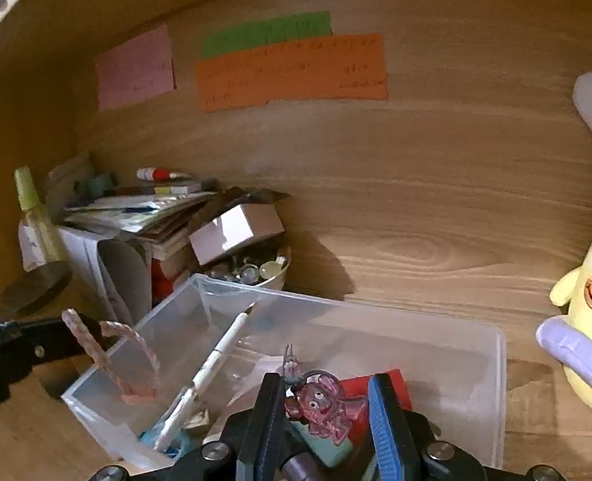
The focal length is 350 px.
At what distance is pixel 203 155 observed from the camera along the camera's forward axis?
1.306 feet

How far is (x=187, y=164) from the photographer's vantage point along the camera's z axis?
411 mm

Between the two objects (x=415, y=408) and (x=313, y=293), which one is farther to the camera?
(x=313, y=293)

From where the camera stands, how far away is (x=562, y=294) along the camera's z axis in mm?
267

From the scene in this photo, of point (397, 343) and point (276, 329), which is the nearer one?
point (397, 343)

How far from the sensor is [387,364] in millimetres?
254

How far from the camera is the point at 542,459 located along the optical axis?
0.546ft

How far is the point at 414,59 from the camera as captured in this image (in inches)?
10.65

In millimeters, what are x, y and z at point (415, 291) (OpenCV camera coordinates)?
(129, 52, 360)

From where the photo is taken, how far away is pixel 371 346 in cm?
25.3

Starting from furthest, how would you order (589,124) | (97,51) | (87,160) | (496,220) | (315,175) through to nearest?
(87,160) > (97,51) > (315,175) > (496,220) > (589,124)

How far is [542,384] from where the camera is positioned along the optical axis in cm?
22.8

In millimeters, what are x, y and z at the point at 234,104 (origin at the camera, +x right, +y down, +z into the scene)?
(-67, -148, 356)

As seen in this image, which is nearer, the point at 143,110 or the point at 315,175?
the point at 315,175

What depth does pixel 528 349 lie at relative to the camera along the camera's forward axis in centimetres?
26.9

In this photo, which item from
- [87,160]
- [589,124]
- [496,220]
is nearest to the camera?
[589,124]

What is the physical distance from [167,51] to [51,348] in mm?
357

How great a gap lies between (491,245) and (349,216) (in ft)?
0.487

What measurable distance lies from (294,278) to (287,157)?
0.143 metres

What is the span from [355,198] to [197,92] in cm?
21.5

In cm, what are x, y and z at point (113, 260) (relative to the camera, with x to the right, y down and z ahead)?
(-17.5, 1.3, 30.6)

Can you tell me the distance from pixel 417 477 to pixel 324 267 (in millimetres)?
333

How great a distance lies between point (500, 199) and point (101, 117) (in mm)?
511
